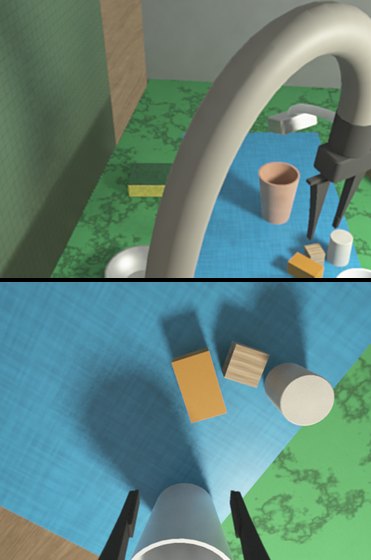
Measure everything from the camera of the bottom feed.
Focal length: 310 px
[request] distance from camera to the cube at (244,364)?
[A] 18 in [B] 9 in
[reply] B
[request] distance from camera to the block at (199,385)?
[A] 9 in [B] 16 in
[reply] A
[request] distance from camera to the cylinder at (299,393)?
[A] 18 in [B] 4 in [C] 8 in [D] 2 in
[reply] C
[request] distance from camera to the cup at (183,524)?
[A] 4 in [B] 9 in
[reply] B
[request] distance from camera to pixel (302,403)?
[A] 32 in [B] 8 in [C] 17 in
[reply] B
